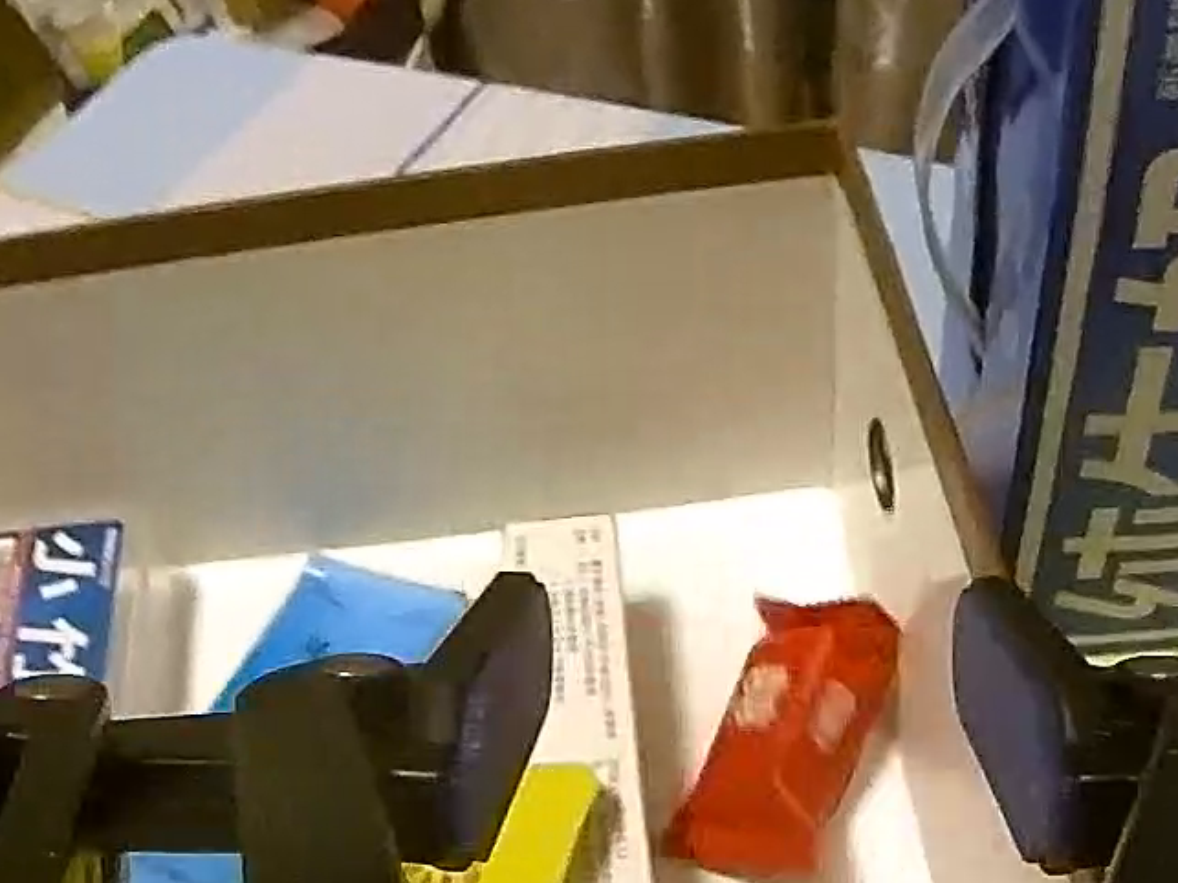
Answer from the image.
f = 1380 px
Looking at a transparency of this image from the side where it reads correctly, is the red snack packet at (810, 693) to the right or left?
[A] right
[B] left
Answer:
A
Of the right or left border of the picture, which does the red snack packet at (810, 693) sit away from?
[A] right
[B] left
Answer:
B
